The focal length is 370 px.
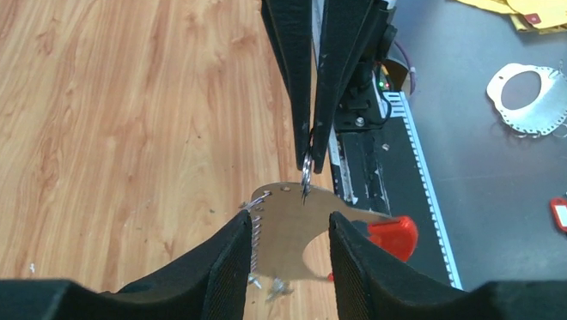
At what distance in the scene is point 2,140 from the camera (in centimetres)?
49.9

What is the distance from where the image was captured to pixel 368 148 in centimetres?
51.5

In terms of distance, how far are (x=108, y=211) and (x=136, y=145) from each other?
98 mm

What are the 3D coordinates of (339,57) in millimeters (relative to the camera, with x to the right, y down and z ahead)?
(18, -32, 118)

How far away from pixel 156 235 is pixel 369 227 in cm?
33.2

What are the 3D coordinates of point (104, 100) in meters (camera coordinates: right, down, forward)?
(-0.259, -0.086, 0.541)

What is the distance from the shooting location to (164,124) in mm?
523

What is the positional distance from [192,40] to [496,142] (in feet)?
1.628

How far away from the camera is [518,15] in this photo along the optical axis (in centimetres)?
67.2

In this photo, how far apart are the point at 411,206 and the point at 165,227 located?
30.6 cm

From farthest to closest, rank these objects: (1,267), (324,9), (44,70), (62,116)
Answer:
1. (44,70)
2. (62,116)
3. (1,267)
4. (324,9)

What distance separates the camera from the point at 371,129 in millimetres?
528

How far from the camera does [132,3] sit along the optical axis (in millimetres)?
655

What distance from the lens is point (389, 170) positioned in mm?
496

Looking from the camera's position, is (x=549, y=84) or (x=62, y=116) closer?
(x=62, y=116)

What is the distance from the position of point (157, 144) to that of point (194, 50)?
0.186 metres

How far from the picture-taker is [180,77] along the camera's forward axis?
22.44 inches

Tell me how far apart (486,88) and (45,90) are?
0.672m

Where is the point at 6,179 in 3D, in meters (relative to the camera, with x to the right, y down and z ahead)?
(-0.351, 0.025, 0.469)

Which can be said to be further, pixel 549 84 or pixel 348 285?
pixel 549 84

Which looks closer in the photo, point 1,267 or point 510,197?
point 1,267

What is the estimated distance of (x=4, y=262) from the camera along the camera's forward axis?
1.362 ft

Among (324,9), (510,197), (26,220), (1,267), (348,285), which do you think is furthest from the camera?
(510,197)
